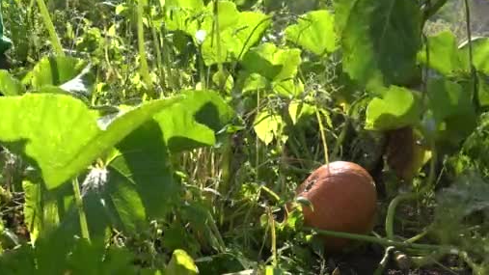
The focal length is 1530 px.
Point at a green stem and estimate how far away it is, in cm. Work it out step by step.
Position in the image: (381, 240)
Edges: (304, 229), (450, 250)
Span in pixels = sqrt((450 - 304)^2 + (250 - 229)^2) = 148 px
Physical span ≈ 31.4 cm
Distance = focal length * physical span / span in pixels = 1530 * 31.4 / 148 = 324.6 cm
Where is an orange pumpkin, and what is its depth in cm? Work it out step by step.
Position in the image: (339, 201)
Edges: (336, 161), (343, 247)
Span in pixels = sqrt((343 - 336)^2 + (247 - 161)^2) = 86 px
Physical span ≈ 18.8 cm
Distance = focal length * physical span / span in pixels = 1530 * 18.8 / 86 = 334.5 cm
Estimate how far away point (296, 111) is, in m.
3.562
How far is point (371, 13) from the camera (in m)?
3.224
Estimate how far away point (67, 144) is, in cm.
260.5
